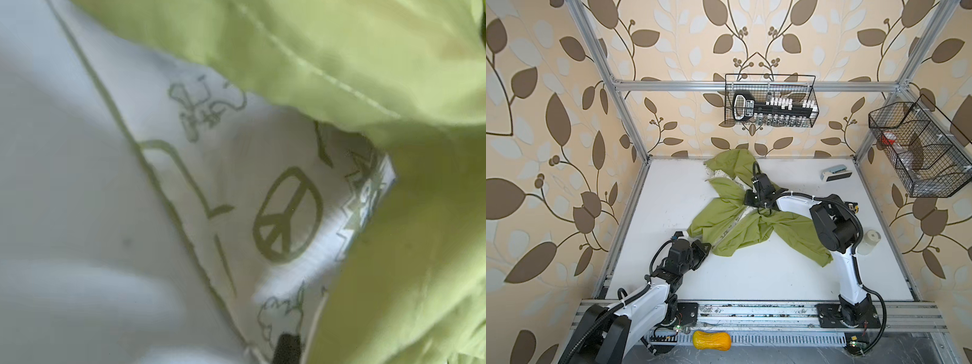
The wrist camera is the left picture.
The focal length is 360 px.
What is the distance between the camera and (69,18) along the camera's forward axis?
0.068 metres

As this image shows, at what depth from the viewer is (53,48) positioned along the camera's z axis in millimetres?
68

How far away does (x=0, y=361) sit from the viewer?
7.6 centimetres

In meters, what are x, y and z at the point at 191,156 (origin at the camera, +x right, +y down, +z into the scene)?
(-0.012, -0.006, 0.092)

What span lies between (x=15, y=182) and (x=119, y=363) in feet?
0.152

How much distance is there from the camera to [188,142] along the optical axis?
0.090 m

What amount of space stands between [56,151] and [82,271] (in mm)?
25

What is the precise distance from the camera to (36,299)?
0.078m

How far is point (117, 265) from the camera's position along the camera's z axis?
8.8 centimetres

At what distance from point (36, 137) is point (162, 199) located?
0.030m

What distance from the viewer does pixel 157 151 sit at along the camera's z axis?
0.087 metres

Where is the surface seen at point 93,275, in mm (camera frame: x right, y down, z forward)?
(-31, 18, 85)

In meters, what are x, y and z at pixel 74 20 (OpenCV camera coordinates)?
(-0.029, -0.027, 0.068)

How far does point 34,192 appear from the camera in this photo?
0.240ft

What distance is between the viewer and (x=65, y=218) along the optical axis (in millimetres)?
78
